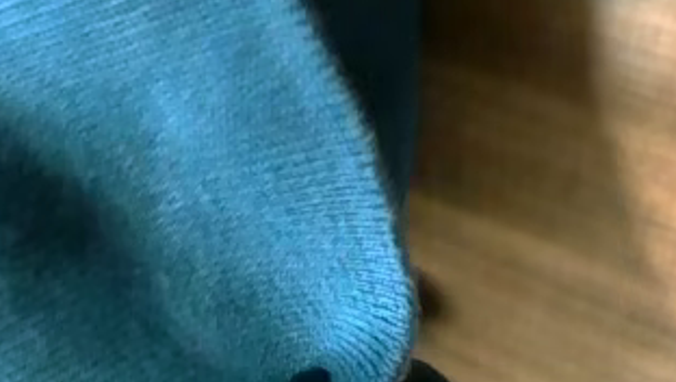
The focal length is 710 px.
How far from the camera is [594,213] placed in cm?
8.2

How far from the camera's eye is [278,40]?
2.87 inches

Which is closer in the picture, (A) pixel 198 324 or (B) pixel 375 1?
(B) pixel 375 1

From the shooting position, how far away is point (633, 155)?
0.245 feet

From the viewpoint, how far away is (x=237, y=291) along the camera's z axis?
9.4 cm

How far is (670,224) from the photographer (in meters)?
0.077

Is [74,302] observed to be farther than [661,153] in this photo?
Yes

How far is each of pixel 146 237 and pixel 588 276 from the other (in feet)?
0.188

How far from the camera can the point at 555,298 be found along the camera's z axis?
0.093 meters

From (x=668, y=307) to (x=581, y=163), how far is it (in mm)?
20

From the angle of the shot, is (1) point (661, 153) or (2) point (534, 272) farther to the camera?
(2) point (534, 272)

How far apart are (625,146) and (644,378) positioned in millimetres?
35

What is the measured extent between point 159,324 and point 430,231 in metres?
0.041

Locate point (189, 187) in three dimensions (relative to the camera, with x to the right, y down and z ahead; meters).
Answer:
(-0.019, 0.000, 0.089)

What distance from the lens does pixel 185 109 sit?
83 millimetres

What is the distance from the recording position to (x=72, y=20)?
0.080 meters

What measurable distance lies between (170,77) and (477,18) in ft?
0.117

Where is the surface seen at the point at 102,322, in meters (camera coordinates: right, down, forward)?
(-0.033, 0.019, 0.101)

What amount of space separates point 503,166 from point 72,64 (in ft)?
0.175

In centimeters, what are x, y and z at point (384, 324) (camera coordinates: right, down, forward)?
(0.5, 1.5, 8.3)

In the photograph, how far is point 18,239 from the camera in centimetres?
9.5
